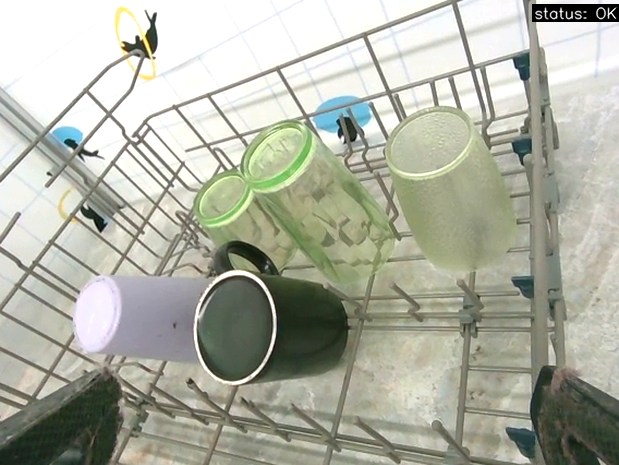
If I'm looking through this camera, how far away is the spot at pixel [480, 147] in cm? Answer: 25.9 cm
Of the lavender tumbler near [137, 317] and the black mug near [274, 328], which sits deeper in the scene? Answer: the lavender tumbler
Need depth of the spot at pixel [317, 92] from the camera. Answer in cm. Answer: 60.6 cm
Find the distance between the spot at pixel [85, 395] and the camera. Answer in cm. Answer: 8.3 cm
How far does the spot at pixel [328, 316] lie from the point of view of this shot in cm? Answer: 33.5 cm
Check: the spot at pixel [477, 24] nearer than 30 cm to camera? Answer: no
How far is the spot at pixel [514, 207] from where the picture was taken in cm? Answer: 39.8 cm
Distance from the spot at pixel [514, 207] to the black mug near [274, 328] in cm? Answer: 26.1 cm
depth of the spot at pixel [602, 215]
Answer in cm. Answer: 35.0 cm
